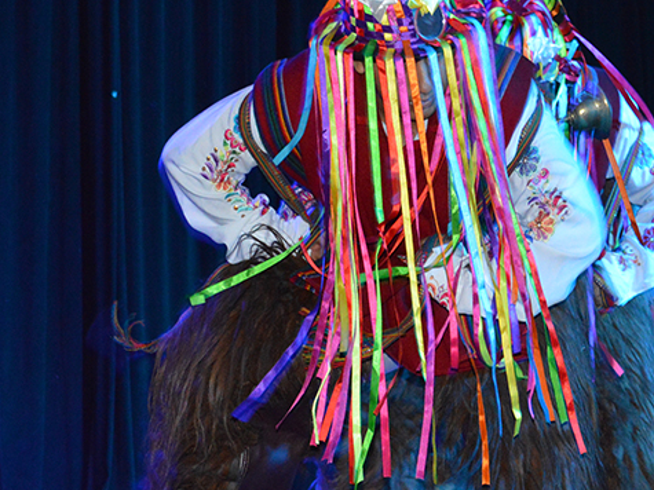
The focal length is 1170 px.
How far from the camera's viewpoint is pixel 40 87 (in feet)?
12.1

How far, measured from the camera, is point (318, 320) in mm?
1734

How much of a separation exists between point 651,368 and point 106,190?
2278 millimetres

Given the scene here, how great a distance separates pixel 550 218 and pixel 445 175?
17cm

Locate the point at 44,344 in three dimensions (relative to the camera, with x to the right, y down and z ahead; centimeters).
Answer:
(-86, 31, 366)

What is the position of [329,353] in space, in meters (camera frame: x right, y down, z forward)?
(0.00, 0.16, 1.68)

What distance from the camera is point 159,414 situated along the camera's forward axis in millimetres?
1866

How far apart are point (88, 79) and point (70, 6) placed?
23 cm

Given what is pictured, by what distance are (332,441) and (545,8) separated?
3.26ft

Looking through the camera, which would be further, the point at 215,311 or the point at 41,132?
the point at 41,132

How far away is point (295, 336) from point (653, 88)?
412cm

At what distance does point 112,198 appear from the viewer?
3762mm

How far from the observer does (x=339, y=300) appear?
5.54ft

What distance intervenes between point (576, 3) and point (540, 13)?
3.24 metres

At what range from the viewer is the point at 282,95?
1735 millimetres

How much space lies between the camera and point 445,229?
1754mm

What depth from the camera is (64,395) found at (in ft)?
12.3

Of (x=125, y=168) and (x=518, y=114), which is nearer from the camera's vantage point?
(x=518, y=114)

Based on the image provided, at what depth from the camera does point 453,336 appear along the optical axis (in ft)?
5.49

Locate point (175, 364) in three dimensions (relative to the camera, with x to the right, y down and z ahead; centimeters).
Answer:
(-24, 19, 185)

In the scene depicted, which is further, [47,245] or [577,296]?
[47,245]
